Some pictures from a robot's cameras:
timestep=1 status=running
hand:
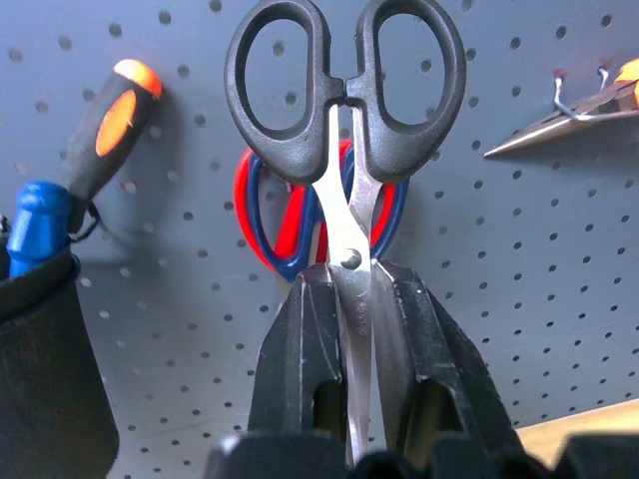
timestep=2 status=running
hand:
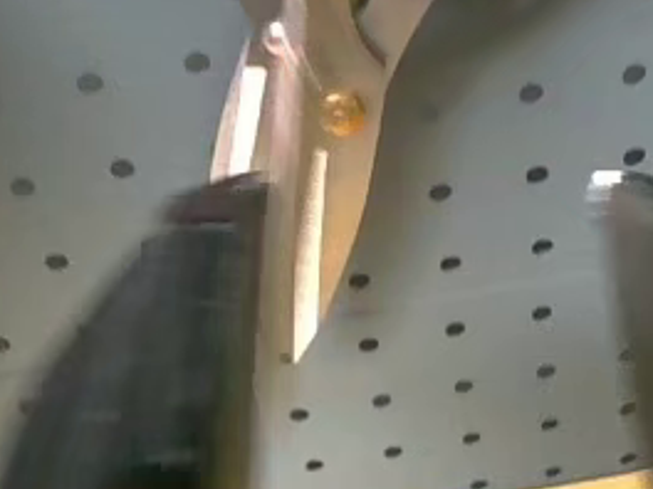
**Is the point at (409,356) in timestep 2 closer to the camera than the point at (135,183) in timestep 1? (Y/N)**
N

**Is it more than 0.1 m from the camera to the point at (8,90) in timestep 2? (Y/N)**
Y

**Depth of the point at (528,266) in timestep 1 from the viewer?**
Around 0.259 m

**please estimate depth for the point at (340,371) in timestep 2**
Around 0.288 m

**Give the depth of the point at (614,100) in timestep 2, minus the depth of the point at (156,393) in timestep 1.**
-0.061 m

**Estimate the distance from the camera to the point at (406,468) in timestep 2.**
Around 0.319 m

